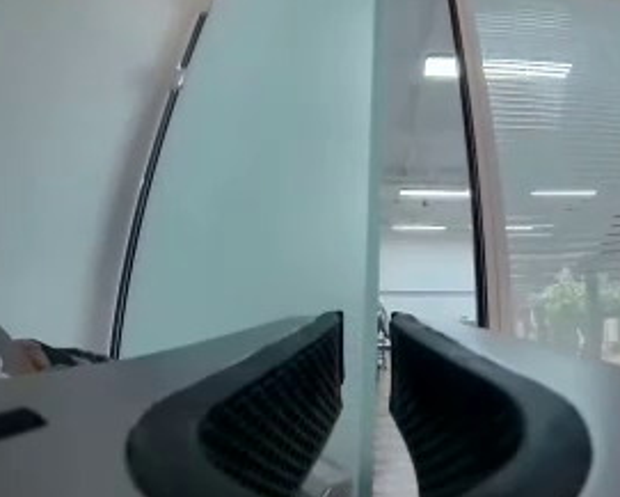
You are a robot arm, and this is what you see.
**Question:** How far is the spot at (611, 321) from me, looking through this camera?
**Answer:** 694 mm.

**Question:** Could you work out the distance between the spot at (611, 321) and the spot at (582, 81)?
**Answer:** 721 mm.

**Question:** how far away is the spot at (518, 95) from the spot at (557, 8)
**Answer:** 475 mm.

